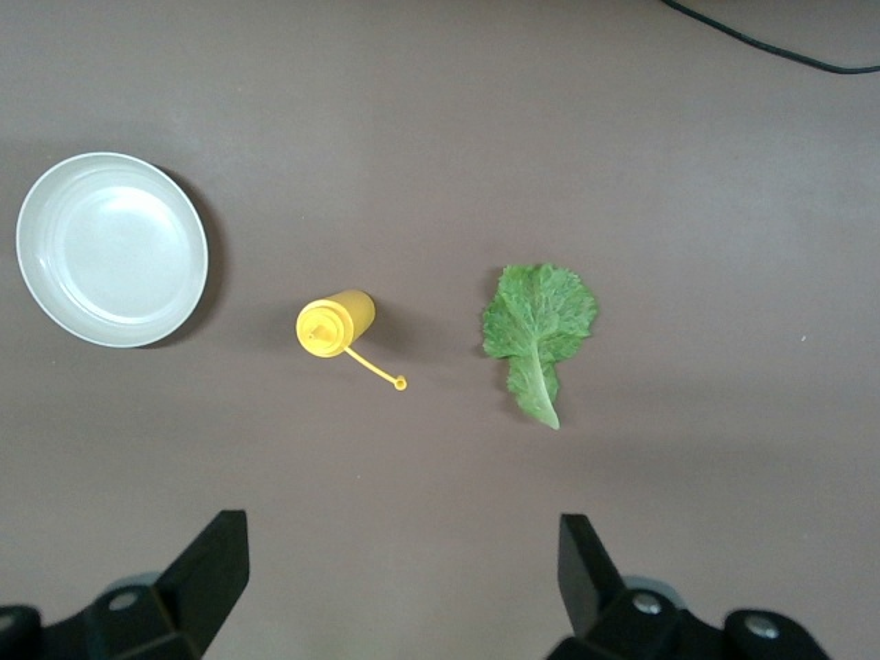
In a photo editor, should I drag the leaf at pixel 542,310 left or right to bring it horizontally closer to the yellow squeeze bottle at pixel 332,322?
1: left 2: right
1
After a 90-degree counterclockwise rotation of the image, is the yellow squeeze bottle at pixel 332,322 positioned below or above the leaf at pixel 542,310?
1: below 2: above
1
